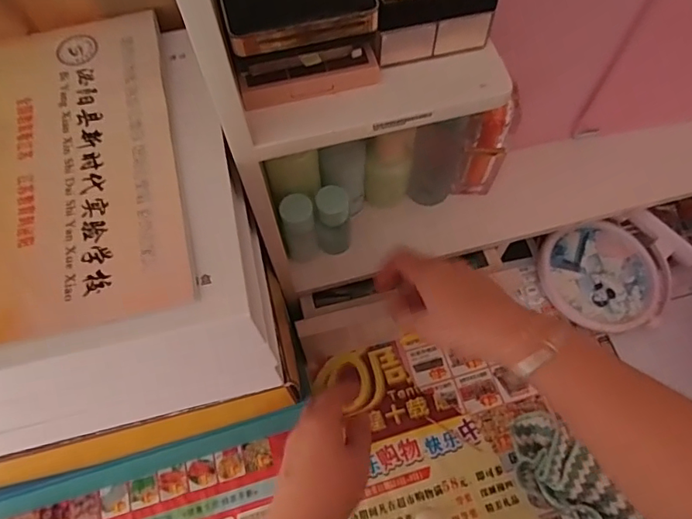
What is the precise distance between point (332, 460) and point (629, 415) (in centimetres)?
18.1

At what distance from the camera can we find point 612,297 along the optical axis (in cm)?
52.3

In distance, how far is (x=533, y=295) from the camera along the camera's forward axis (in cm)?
52.9

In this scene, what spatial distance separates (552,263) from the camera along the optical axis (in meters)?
0.530

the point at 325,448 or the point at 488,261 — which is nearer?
the point at 325,448

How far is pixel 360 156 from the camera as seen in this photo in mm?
431

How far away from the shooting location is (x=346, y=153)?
16.79 inches

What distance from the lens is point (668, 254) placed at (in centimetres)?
53.6

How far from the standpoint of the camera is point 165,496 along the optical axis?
472 mm

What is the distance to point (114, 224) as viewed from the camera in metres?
0.257

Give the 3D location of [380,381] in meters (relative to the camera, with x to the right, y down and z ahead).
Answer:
(0.034, 0.123, 0.516)

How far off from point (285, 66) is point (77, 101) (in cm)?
12.1

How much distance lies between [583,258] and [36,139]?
0.498 meters

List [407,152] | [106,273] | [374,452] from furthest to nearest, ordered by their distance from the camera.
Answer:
[374,452] > [407,152] > [106,273]

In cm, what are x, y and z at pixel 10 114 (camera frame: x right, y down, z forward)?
(-18.8, -8.1, 28.6)

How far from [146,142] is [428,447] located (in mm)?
370

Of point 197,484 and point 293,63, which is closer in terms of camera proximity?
point 293,63

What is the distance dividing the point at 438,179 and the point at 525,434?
0.255 m

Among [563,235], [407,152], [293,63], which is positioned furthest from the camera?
[563,235]

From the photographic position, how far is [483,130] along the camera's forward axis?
16.58 inches

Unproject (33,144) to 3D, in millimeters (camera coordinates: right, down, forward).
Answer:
(-170, -63, 278)
